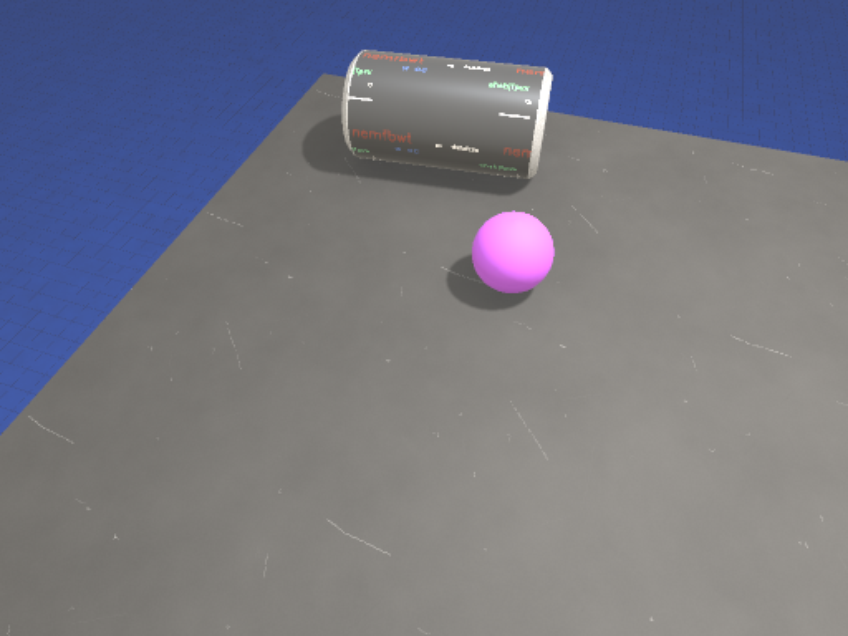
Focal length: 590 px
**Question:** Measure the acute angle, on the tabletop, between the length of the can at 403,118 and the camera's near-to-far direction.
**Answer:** about 76°

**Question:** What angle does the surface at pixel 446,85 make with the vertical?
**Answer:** about 62°

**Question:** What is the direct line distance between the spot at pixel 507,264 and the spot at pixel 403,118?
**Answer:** about 4.8 inches

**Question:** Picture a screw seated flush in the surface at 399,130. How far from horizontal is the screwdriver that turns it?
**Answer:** about 11°

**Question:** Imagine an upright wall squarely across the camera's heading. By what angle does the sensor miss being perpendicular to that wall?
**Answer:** about 40°

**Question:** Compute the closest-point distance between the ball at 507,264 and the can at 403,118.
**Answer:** about 2.0 inches

